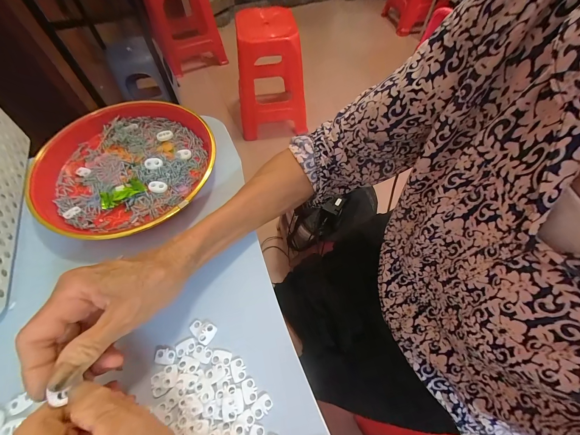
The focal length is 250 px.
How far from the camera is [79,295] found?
0.601 feet

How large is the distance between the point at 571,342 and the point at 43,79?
2023mm

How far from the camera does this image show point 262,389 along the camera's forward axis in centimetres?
22.5

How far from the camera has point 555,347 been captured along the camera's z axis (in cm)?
17.5

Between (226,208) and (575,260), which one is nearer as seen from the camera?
(575,260)

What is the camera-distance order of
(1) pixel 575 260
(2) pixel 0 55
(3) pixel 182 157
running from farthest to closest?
(2) pixel 0 55 → (3) pixel 182 157 → (1) pixel 575 260

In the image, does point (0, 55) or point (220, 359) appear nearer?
point (220, 359)

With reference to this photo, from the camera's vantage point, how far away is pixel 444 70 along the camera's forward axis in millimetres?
210

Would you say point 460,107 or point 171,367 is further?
point 171,367

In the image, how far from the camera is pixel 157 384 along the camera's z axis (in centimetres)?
22.4

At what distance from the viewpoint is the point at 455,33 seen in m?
0.198

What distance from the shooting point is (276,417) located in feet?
0.700

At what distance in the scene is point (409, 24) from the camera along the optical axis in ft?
6.352

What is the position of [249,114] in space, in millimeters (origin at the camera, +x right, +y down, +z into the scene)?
(-217, -556, 1361)

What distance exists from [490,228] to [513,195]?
0.116 feet

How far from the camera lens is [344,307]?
408 mm

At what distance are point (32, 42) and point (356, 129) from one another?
67.98 inches

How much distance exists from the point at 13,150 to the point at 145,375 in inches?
13.47

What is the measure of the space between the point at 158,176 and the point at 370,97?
27.2 cm

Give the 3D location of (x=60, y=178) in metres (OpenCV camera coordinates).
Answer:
(-0.303, -0.051, 0.333)

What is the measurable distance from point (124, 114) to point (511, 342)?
1.730 ft

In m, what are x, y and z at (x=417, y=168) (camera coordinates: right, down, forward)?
(0.136, -0.053, 0.270)

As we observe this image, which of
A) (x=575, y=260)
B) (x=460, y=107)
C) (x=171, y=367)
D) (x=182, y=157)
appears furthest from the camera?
(x=182, y=157)
